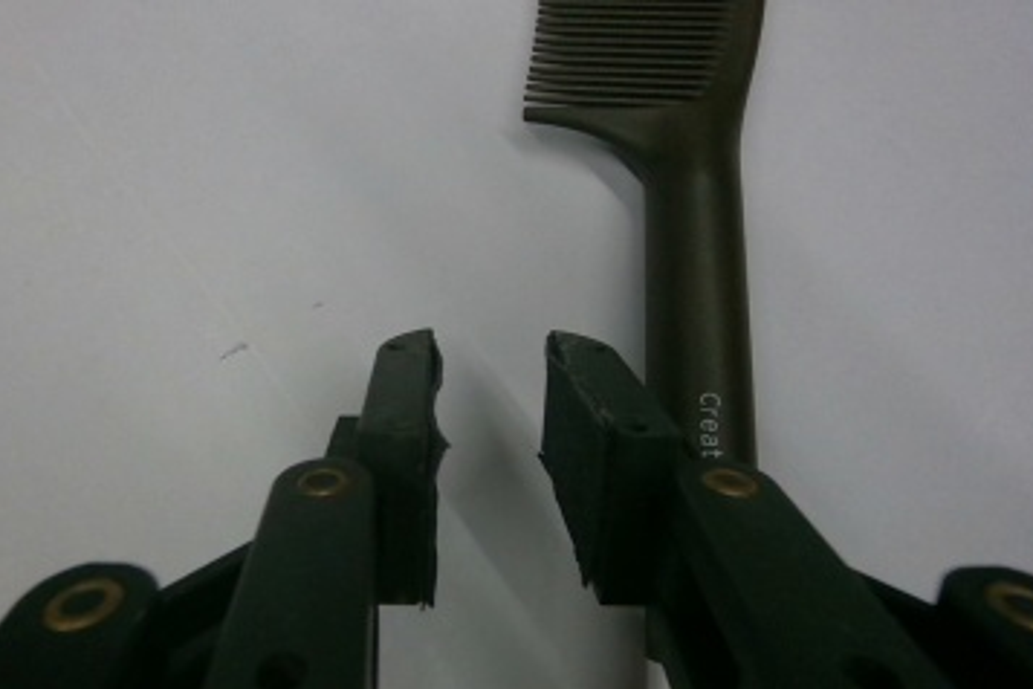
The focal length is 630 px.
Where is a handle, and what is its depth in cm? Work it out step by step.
Location: (698, 325)
Opposite edges: (646, 311), (747, 305)
Span in pixels = sqrt((747 - 646)^2 + (311 - 305)^2) = 101 px
Physical span ≈ 1.8 cm
Distance = focal length * physical span / span in pixels = 630 * 1.8 / 101 = 11.2 cm
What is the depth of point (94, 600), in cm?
5.6
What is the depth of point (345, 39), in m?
0.146
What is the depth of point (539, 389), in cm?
12.7
